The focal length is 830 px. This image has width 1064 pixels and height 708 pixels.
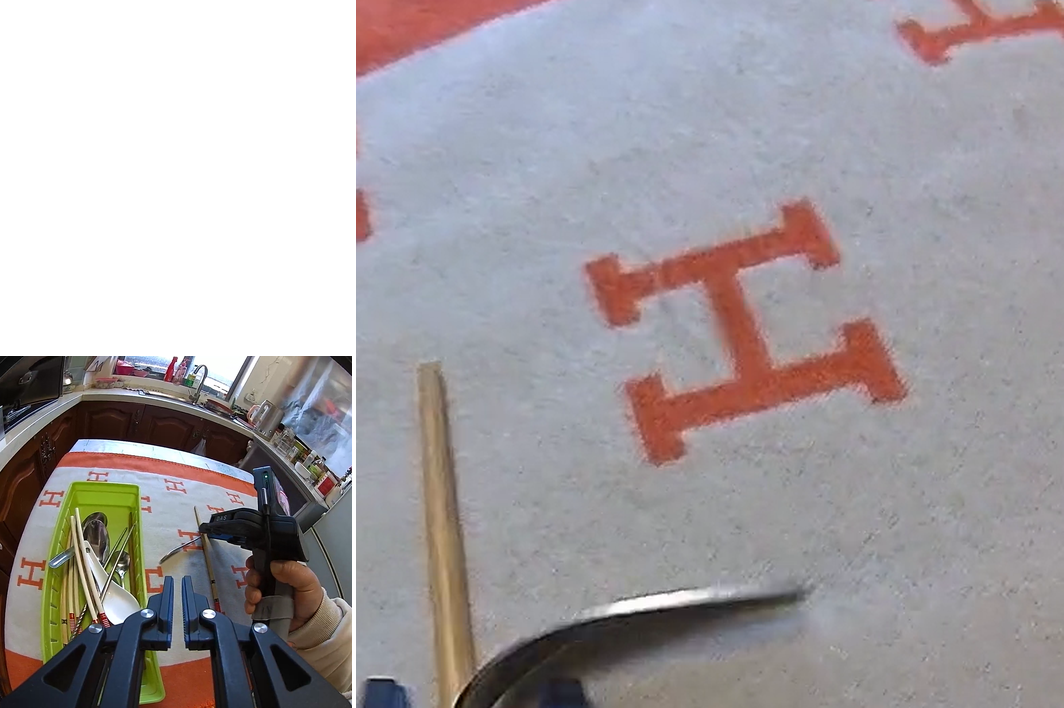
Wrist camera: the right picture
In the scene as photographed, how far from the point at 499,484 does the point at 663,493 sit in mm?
29

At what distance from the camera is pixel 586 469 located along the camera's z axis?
0.456 feet

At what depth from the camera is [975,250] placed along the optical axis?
151mm

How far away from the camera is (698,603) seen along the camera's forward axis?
0.414 feet

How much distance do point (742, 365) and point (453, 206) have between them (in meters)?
0.07

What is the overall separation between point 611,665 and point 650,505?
27 mm

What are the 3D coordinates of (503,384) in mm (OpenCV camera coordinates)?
(-38, 6, 149)

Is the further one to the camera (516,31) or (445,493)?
(516,31)

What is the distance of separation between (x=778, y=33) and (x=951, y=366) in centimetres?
8.9

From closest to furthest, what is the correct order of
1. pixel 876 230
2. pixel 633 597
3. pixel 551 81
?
pixel 633 597
pixel 876 230
pixel 551 81

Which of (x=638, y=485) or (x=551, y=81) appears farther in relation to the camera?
(x=551, y=81)

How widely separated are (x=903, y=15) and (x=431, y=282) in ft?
0.41

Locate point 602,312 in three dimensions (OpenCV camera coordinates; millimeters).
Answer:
(-20, -8, 154)

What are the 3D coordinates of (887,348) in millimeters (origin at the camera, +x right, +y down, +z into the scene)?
(31, -2, 143)

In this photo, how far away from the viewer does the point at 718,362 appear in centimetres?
14.6

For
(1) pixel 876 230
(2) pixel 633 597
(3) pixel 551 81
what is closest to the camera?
(2) pixel 633 597

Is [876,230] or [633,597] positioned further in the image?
[876,230]

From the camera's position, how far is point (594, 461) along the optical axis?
0.14 metres

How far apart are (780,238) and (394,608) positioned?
98 millimetres

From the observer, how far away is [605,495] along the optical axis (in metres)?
0.14

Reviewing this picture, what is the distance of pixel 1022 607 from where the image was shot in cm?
12.0

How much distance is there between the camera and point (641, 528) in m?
0.13

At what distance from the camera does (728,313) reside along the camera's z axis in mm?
150
